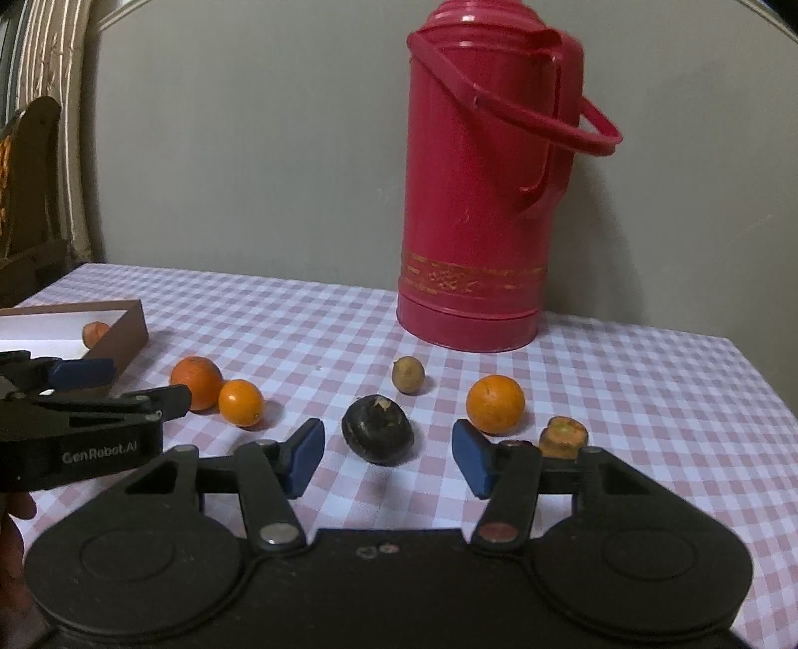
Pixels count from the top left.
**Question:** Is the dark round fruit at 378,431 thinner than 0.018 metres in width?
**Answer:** No.

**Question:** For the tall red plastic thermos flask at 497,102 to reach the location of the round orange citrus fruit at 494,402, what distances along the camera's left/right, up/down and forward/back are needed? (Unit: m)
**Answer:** 0.002 metres to the left, then 0.187 metres down, then 0.032 metres forward.

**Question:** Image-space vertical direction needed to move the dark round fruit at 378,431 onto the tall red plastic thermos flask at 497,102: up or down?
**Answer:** Up.

